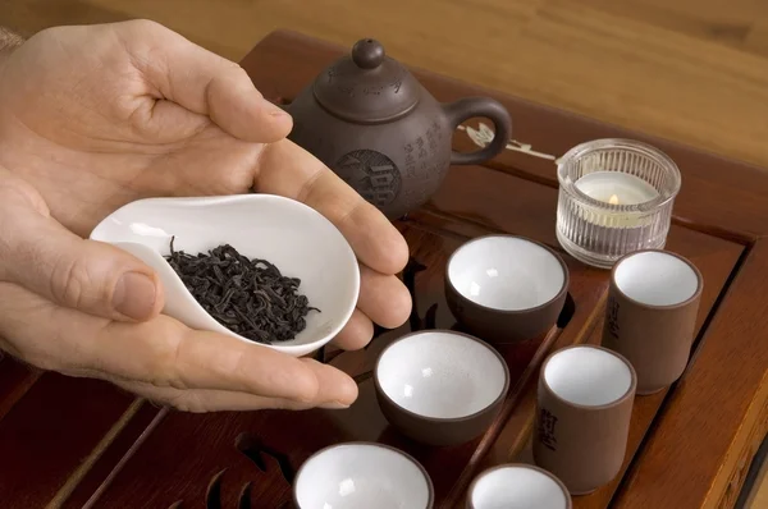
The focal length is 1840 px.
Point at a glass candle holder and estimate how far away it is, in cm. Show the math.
Pixel: (615, 200)
Edge pixels: (570, 253), (656, 148)
Span in pixels = √((656 - 570)² + (253 - 148)²) = 136 px
Physical span ≈ 5.4 cm
Distance from the camera = focal length · physical span / span in pixels = 1840 · 5.4 / 136 = 73.1 cm
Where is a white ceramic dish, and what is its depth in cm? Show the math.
Pixel: (255, 241)
Edge pixels: (106, 218), (357, 284)
Span in pixels = √((357 - 106)² + (284 - 218)²) = 260 px
Physical span ≈ 9.8 cm
Distance from the camera = focal length · physical span / span in pixels = 1840 · 9.8 / 260 = 69.4 cm
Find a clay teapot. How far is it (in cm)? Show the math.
Pixel: (388, 128)
Edge pixels: (291, 102), (493, 156)
Span in pixels = √((493 - 291)² + (156 - 102)²) = 209 px
Physical span ≈ 8.1 cm
Distance from the camera = focal length · physical span / span in pixels = 1840 · 8.1 / 209 = 71.3 cm
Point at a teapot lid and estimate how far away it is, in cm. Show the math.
Pixel: (366, 86)
Edge pixels: (314, 85), (419, 87)
Span in pixels = √((419 - 314)² + (87 - 85)²) = 105 px
Physical span ≈ 4.0 cm
Distance from the camera = focal length · physical span / span in pixels = 1840 · 4.0 / 105 = 70.1 cm
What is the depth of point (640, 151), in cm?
74.4
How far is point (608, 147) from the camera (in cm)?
74.8
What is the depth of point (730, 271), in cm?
71.6
